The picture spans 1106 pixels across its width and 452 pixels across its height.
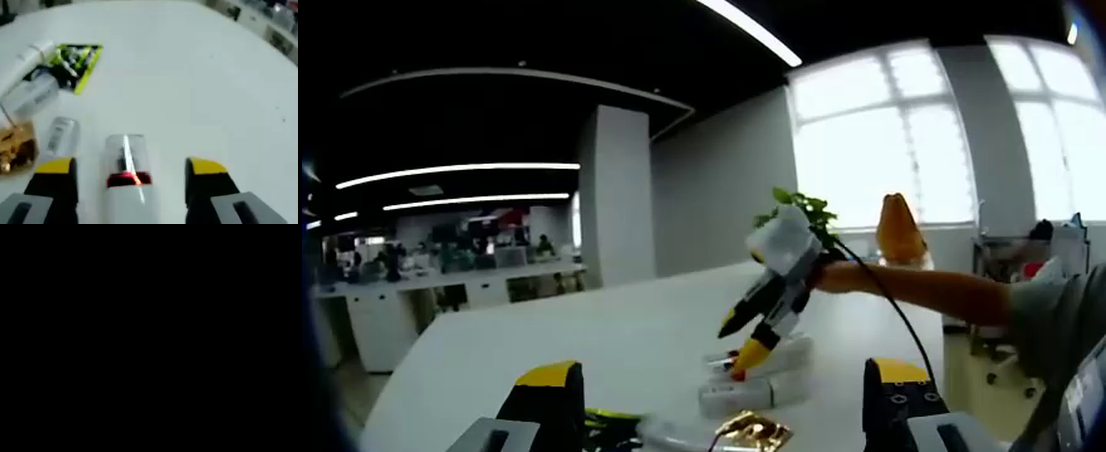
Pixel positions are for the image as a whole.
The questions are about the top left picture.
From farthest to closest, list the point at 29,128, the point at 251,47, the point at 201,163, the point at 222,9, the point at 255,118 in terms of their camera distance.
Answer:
the point at 222,9, the point at 251,47, the point at 255,118, the point at 29,128, the point at 201,163

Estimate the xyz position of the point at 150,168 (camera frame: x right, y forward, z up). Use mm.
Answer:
(3, 180, -64)

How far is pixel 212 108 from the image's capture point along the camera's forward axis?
0.258 m

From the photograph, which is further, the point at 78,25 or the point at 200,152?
the point at 78,25

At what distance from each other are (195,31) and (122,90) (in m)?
0.358

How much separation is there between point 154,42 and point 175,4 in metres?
0.500

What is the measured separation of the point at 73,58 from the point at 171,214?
0.283m

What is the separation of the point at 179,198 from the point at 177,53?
0.963ft

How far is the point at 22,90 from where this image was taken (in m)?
0.167

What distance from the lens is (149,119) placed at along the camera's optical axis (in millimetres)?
221

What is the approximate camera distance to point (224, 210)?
58 mm

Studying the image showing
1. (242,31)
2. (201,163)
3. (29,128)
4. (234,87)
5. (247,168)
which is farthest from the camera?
(242,31)

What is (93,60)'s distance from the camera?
269 millimetres

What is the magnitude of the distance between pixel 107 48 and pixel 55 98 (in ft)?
0.523

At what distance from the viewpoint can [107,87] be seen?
0.795 ft

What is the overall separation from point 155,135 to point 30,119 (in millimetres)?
164

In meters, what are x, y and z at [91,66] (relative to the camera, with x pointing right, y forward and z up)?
(-0.097, 0.260, 0.075)

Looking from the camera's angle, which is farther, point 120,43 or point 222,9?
point 222,9

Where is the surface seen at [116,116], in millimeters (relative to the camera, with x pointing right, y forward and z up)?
(-43, 214, -5)

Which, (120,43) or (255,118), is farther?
(120,43)

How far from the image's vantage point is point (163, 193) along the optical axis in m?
0.164

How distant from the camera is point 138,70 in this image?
0.280 meters

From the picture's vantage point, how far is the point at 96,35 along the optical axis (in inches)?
13.29
